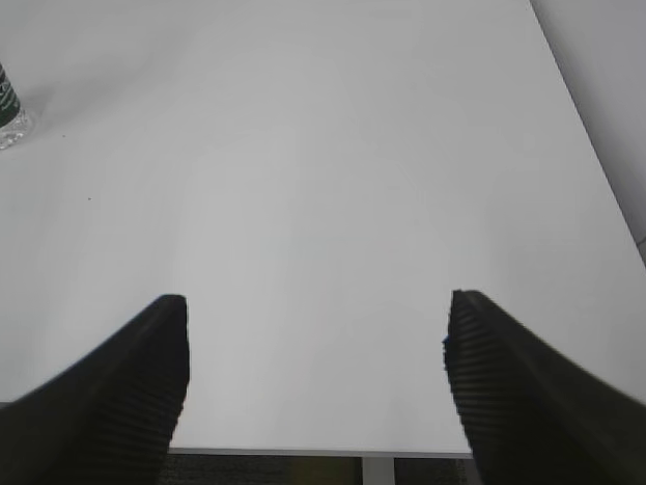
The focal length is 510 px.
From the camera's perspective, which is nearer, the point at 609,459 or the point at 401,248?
the point at 609,459

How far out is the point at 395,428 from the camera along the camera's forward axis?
33.9 cm

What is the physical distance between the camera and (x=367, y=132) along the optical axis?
497mm

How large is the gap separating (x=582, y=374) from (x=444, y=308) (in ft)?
1.026

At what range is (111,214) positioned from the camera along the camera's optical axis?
1.350ft

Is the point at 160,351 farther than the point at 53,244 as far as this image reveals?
No

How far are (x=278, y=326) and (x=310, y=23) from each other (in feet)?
1.272

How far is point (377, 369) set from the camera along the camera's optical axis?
36.0 centimetres

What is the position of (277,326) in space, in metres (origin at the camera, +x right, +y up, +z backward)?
(-0.033, -0.061, -0.372)

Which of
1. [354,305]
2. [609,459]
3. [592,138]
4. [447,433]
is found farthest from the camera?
[592,138]

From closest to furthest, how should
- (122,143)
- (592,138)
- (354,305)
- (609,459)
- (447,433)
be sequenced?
(609,459) → (447,433) → (354,305) → (122,143) → (592,138)

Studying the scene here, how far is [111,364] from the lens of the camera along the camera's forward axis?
0.088 meters

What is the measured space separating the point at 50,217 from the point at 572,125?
1.646 feet

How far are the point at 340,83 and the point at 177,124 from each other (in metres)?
0.176

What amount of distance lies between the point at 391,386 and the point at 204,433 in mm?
126

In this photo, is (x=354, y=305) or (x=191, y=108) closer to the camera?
(x=354, y=305)

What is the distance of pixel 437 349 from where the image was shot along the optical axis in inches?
14.63

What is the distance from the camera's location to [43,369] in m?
0.339

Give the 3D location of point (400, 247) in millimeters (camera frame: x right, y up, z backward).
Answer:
(64, -4, -420)

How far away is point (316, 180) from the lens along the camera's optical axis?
1.493ft

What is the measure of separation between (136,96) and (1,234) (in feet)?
0.591

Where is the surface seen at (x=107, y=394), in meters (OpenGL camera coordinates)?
(-0.033, -0.023, -0.080)

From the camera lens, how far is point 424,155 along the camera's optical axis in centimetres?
48.5
